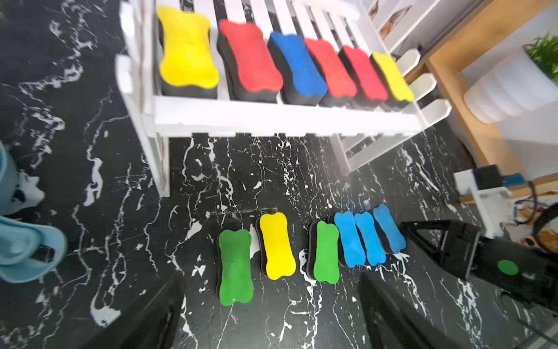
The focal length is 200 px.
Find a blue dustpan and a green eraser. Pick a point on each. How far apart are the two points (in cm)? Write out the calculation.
Blue dustpan: pixel (47, 241), depth ~ 15.9 cm
Green eraser: pixel (235, 286), depth ~ 20.7 cm
Gap across the image ~ 15.7 cm
Depth gap = 20.7 - 15.9 = 4.8 cm
Total distance = sqrt(gap across the image**2 + depth gap**2) = sqrt(15.7**2 + 4.8**2) = 16.4 cm
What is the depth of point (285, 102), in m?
0.166
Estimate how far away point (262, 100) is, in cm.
15.5
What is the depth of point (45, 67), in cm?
24.0
